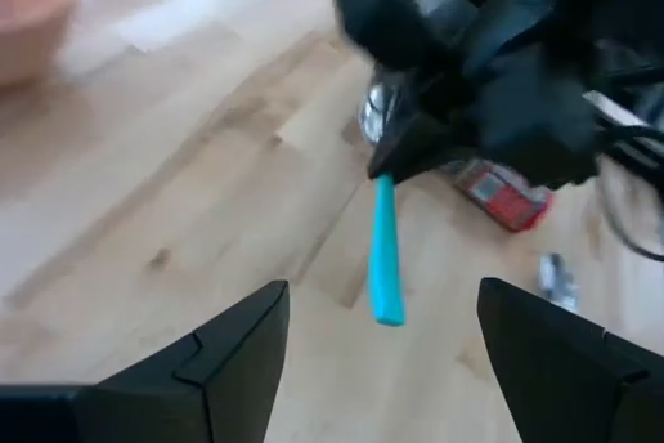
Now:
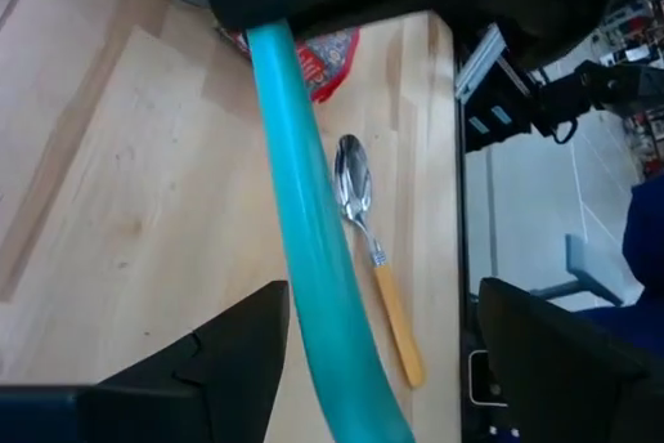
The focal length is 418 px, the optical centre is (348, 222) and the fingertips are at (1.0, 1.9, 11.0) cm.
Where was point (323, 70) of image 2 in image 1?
[531, 205]
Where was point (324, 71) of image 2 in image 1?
[532, 206]
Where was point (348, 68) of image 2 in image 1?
[546, 207]
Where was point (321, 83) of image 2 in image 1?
[530, 215]
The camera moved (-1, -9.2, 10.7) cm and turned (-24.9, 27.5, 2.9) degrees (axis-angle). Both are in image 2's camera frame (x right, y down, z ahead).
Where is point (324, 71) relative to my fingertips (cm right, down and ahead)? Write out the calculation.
In image 1: (532, 206)
Lens distortion: small
Without the rotation = (532, 206) rotated by (24.9, -27.5, -2.9) degrees = (320, 10)
Disparity in y = 10 - 71 = -61 px
Pixels from centre = 10 - 222 = -212 px
Depth = (focal length * move down - pixels from centre * move ahead) / disparity = (418 * (-9.2) - (-212) * 10.7) / (-61) = (-3845.6 - (-2268.4)) / (-61) = -1577.2 / (-61) = 25.9 cm
Right of the camera = (x - centre x) * depth / focal length = (324 - 348) * 25.9 / 418 = -1.5 cm
Down from the camera = (y - centre y) * depth / focal length = (71 - 222) * 25.9 / 418 = -9.4 cm
Offset = (right, down, depth) - fingertips = (-1.5, -9.4, 25.9) - (1.0, 1.9, 11.0) = (-2.5, -11.3, 14.9) cm
If I closed now, would that point be between the fingertips? no
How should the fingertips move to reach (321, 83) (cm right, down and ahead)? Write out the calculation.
In image 1: (530, 215)
Lens distortion: small
Without the rotation = (530, 215) rotated by (24.9, -27.5, -2.9) degrees = (318, 21)
Disparity in y = 21 - 83 = -62 px
Pixels from centre = 21 - 222 = -201 px
Depth = (focal length * move down - pixels from centre * move ahead) / disparity = (418 * (-9.2) - (-201) * 10.7) / (-62) = (-3845.6 - (-2150.7)) / (-62) = -1694.9 / (-62) = 27.3 cm
Right of the camera = (x - centre x) * depth / focal length = (321 - 348) * 27.3 / 418 = -1.8 cm
Down from the camera = (y - centre y) * depth / focal length = (83 - 222) * 27.3 / 418 = -9.1 cm
Offset = (right, down, depth) - fingertips = (-1.8, -9.1, 27.3) - (1.0, 1.9, 11.0) = (-2.8, -11.0, 16.3) cm
If I closed now, would that point be between the fingertips? no
